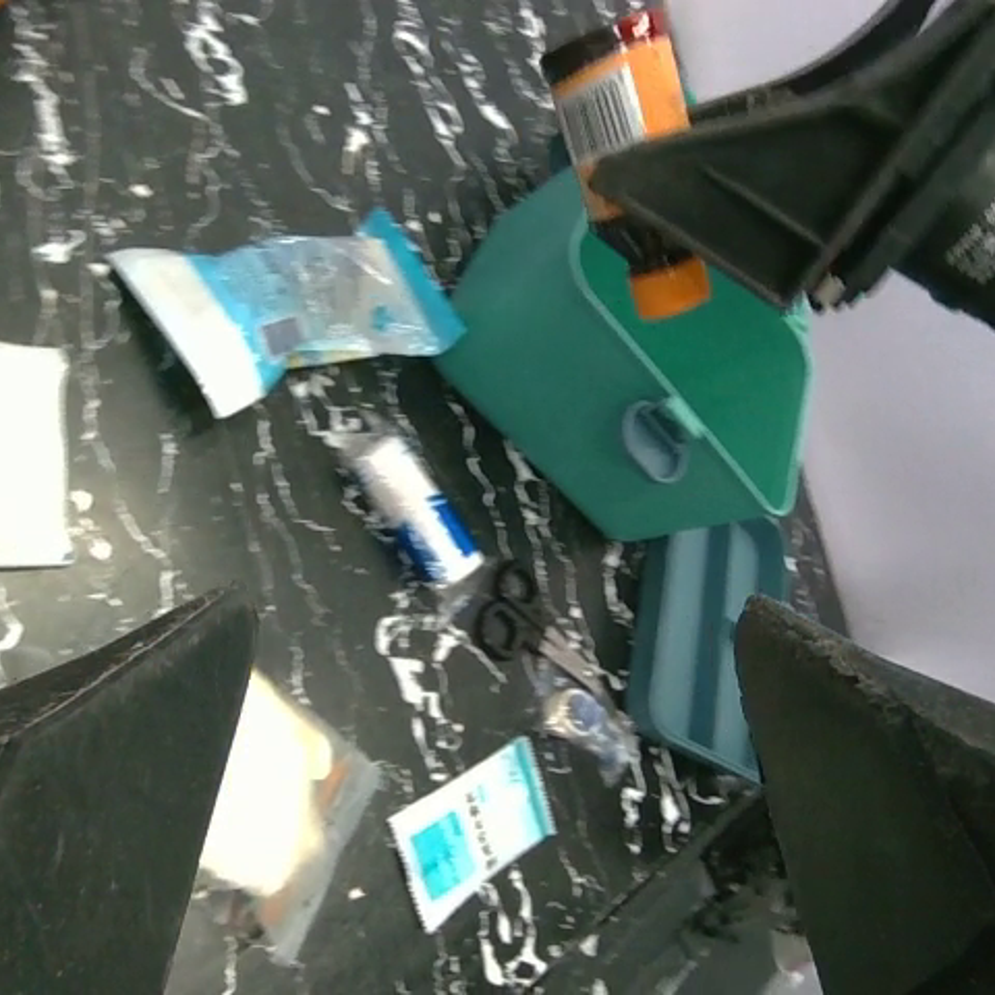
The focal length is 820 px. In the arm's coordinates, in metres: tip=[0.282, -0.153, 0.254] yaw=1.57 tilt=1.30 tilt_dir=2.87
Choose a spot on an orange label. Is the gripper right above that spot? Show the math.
Orange label: pixel (622, 102)
Going straight down, the gripper lands at: (66, 688)
Offset right in the image ~ 0.073 m
Offset up in the image ~ 0.180 m
Image right, in the arm's axes = (cos(yaw), sin(yaw)) = (cos(1.57), sin(1.57)) = (0.001, 1.000)
Image up, in the arm's axes = (-sin(yaw), cos(yaw)) = (-1.000, 0.001)
Move = offset right * image right + offset up * image up = 0.073 * (0.001, 1.000) + 0.180 * (-1.000, 0.001) = (-0.180, 0.073) m
Target = tip + move = (0.282, -0.153) + (-0.180, 0.073) = (0.102, -0.080) m
Length of the move = sqrt((-0.180)**2 + 0.073**2) = 0.194 m
Lined up (within 0.02 m)? 0.194 >= 0.02, so no
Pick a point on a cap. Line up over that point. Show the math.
Cap: pixel (668, 291)
Going straight down, the gripper lands at: (66, 688)
Offset right in the image ~ 0.119 m
Offset up in the image ~ 0.137 m
Image right, in the arm's axes = (cos(yaw), sin(yaw)) = (cos(1.57), sin(1.57)) = (0.001, 1.000)
Image up, in the arm's axes = (-sin(yaw), cos(yaw)) = (-1.000, 0.001)
Move = offset right * image right + offset up * image up = 0.119 * (0.001, 1.000) + 0.137 * (-1.000, 0.001) = (-0.137, 0.119) m
Target = tip + move = (0.282, -0.153) + (-0.137, 0.119) = (0.145, -0.034) m
Length of the move = sqrt((-0.137)**2 + 0.119**2) = 0.181 m
Lined up to begin with (within 0.02 m)? 0.181 >= 0.02, so no
